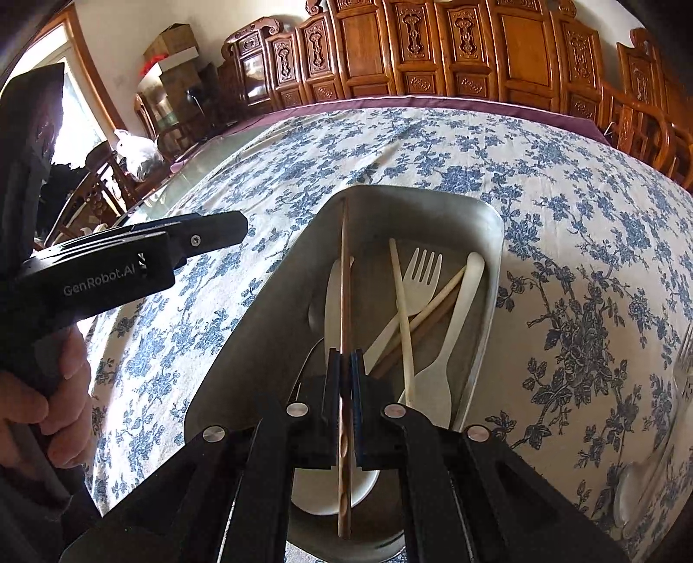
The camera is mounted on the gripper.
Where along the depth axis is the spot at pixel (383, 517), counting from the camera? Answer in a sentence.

The depth at the spot at pixel (383, 517) is 105 mm.

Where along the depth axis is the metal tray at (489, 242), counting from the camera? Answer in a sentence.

The depth at the metal tray at (489, 242) is 158 mm.

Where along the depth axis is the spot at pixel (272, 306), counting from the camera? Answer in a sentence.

The depth at the spot at pixel (272, 306) is 157 mm.

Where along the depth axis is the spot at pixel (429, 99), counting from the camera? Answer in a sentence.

The depth at the spot at pixel (429, 99) is 782 mm.

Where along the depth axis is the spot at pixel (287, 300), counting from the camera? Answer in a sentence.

The depth at the spot at pixel (287, 300) is 169 mm.

